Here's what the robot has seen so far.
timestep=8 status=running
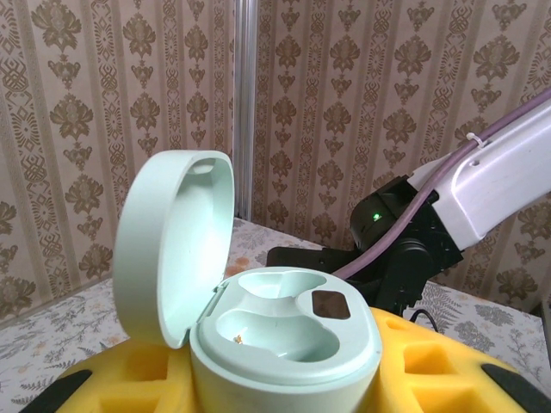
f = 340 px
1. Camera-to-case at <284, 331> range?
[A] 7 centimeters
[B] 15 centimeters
A
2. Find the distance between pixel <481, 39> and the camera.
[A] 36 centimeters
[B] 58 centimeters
B
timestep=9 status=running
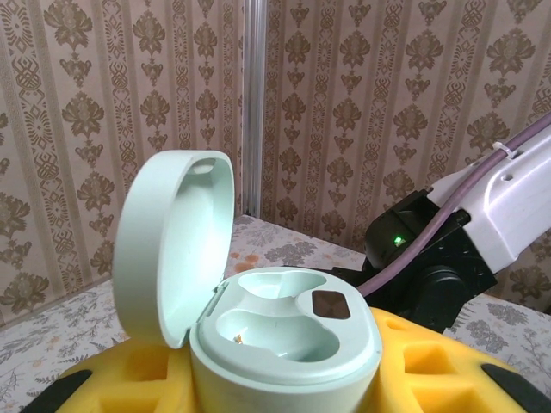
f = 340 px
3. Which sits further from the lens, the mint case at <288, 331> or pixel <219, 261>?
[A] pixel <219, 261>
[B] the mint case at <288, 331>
A
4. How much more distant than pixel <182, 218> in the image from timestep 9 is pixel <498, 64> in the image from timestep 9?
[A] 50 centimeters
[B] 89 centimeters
A
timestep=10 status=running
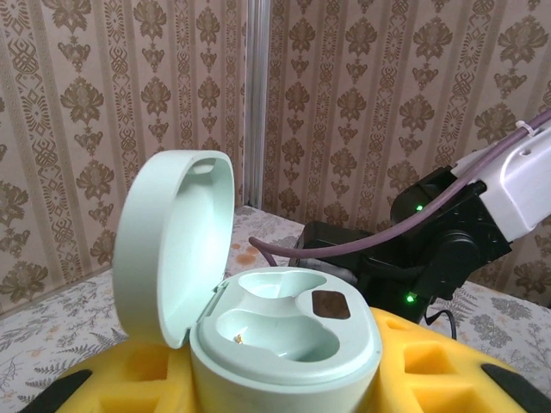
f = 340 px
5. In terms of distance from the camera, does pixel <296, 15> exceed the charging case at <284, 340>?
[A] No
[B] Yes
B
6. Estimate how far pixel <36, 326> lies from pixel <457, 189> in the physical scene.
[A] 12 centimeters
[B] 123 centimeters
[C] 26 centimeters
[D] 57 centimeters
D
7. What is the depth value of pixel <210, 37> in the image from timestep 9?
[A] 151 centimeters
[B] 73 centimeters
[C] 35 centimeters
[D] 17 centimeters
B
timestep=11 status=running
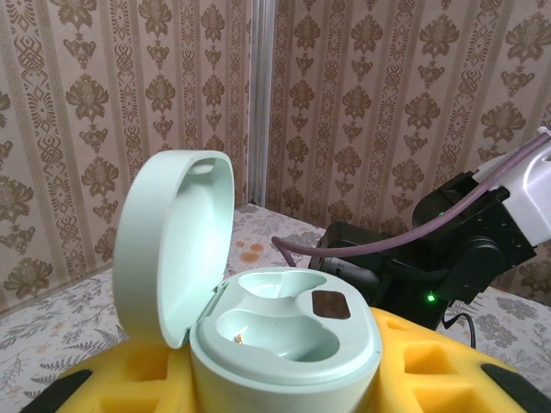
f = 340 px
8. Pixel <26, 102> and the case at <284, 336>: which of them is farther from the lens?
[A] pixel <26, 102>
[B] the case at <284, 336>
A
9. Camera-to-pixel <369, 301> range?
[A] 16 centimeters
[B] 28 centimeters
B
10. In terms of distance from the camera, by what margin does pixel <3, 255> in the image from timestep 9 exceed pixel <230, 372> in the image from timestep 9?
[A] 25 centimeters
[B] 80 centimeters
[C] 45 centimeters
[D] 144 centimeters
C
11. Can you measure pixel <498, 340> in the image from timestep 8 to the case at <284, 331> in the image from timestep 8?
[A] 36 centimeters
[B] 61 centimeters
B
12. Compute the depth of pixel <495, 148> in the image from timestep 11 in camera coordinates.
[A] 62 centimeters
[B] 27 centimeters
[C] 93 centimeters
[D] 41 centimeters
A
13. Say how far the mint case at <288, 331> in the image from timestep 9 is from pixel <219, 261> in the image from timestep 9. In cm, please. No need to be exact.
4 centimeters
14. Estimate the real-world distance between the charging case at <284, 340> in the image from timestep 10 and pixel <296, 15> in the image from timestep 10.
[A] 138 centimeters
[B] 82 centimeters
B
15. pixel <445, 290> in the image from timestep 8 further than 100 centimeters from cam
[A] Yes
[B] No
B
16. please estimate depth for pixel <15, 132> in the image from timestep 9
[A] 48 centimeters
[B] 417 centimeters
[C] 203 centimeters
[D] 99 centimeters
A
